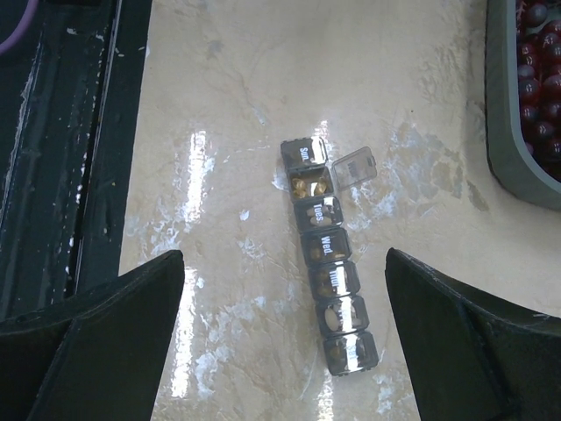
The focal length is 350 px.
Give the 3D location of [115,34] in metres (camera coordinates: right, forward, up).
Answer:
(-0.180, 0.357, 0.189)

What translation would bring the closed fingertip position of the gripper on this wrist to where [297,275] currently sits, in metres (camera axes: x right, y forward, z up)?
(0.010, 0.152, -0.034)

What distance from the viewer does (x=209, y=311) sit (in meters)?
0.291

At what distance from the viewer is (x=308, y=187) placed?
30.5 centimetres

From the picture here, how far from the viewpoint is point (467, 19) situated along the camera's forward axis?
0.380 meters

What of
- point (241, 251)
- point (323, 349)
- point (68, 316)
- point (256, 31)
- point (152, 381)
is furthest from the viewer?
point (256, 31)

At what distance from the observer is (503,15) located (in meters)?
0.317

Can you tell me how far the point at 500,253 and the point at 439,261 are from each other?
0.060m

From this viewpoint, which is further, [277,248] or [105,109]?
[105,109]

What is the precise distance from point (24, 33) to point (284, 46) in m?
0.262

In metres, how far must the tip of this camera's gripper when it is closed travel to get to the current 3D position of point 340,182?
0.162

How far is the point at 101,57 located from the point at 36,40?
0.065m

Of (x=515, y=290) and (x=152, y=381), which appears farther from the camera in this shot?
(x=515, y=290)

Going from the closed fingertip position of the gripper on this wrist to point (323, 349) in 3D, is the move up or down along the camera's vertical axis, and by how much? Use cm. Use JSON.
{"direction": "down", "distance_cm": 8.6}

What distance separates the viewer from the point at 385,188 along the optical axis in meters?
0.325

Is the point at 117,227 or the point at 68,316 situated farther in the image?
the point at 117,227

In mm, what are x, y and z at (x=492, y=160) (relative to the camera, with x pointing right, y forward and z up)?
(196, 327, 52)

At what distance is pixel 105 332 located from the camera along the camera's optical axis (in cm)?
8.4

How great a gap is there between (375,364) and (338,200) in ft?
0.439

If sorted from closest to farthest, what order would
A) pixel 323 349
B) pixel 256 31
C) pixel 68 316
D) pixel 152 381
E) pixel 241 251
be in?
pixel 68 316 < pixel 152 381 < pixel 323 349 < pixel 241 251 < pixel 256 31

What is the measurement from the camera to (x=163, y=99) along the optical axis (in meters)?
0.339

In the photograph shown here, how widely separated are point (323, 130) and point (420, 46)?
0.489 feet

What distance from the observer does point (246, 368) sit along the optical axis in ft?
0.920

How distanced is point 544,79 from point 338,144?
0.191m

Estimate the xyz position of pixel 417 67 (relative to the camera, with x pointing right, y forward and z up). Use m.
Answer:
(0.137, 0.361, 0.156)

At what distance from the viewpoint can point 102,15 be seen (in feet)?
1.177

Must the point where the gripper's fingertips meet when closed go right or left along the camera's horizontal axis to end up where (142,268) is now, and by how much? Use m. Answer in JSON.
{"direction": "left", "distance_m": 0.047}
